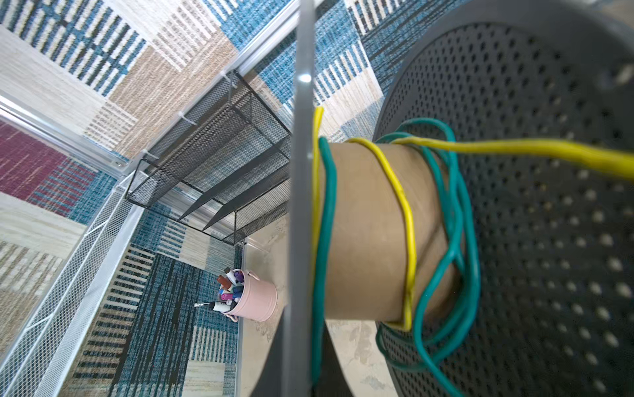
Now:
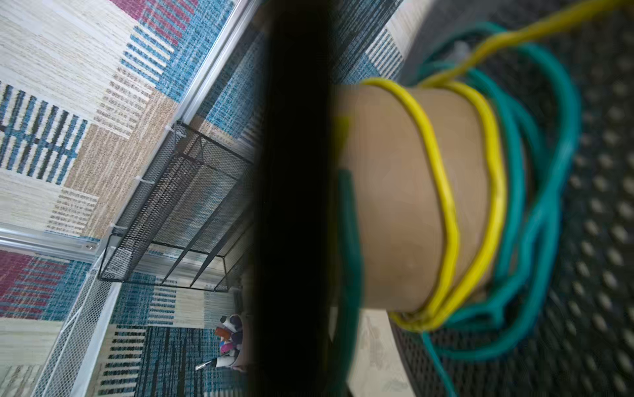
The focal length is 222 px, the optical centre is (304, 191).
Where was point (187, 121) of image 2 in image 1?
[243, 73]
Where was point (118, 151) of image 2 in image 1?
[167, 81]
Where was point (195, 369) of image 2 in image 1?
[193, 305]
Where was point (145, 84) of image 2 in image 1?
[211, 21]
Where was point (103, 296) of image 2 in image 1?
[123, 214]
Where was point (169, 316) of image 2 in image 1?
[176, 250]
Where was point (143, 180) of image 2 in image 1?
[184, 117]
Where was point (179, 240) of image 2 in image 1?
[199, 183]
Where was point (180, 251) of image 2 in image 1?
[199, 194]
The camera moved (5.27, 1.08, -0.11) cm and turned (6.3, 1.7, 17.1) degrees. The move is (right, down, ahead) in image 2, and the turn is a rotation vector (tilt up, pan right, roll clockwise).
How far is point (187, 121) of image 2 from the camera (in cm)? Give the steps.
Same point in image 1: (243, 73)
Lens distortion: small, but non-square pixels can throw off triangulation
Estimated depth ≈ 45.6 cm
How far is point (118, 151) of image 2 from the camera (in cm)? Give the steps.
Same point in image 1: (167, 81)
Lens distortion: small, but non-square pixels can throw off triangulation
Estimated depth ≈ 47.8 cm
